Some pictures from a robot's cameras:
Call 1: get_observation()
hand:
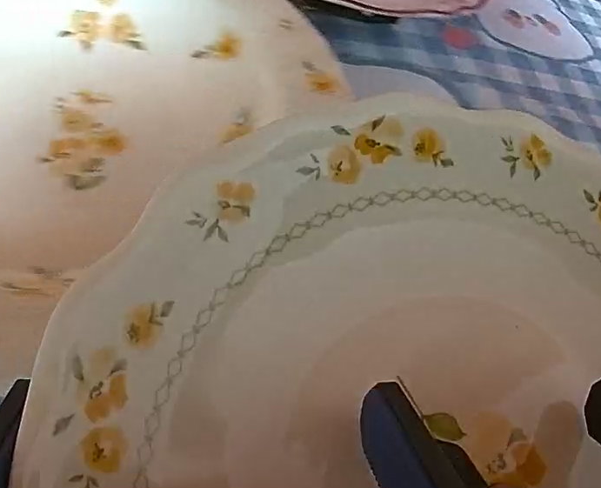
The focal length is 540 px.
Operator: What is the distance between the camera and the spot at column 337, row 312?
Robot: Relative to the camera, the spot at column 337, row 312 sits at a depth of 13.2 centimeters.
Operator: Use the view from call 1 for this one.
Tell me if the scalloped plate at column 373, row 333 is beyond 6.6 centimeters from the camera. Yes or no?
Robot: Yes.
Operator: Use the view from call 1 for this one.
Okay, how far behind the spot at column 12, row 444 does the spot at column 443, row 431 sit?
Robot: Relative to the spot at column 12, row 444, the spot at column 443, row 431 is further back by 4.7 centimeters.
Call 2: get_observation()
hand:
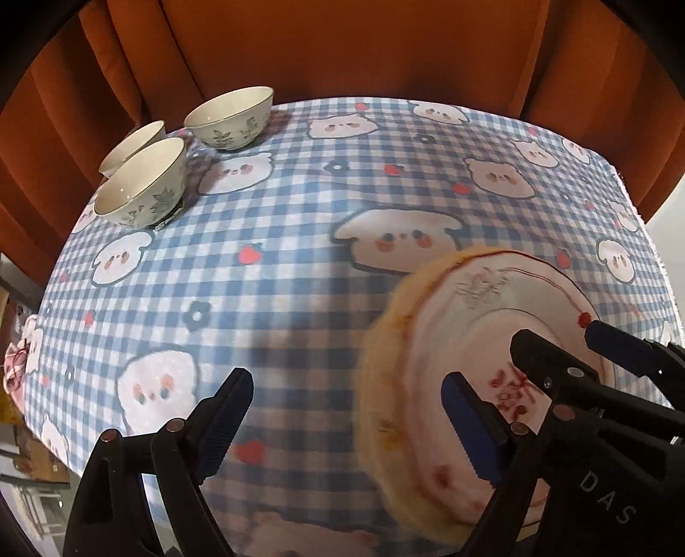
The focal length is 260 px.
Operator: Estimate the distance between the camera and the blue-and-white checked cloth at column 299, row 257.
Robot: The z-distance from the camera to the blue-and-white checked cloth at column 299, row 257 is 21.8 centimeters.
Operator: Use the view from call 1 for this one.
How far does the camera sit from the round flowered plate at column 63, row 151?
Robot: Looking through the camera, the round flowered plate at column 63, row 151 is about 18.4 centimeters away.
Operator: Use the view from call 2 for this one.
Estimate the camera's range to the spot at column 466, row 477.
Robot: The distance from the camera to the spot at column 466, row 477 comes out to 10.6 centimeters.
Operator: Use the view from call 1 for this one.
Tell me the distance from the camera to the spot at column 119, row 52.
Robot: The spot at column 119, row 52 appears at a camera distance of 21.0 centimeters.
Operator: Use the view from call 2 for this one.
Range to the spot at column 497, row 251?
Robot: The camera is separated from the spot at column 497, row 251 by 15.6 centimeters.
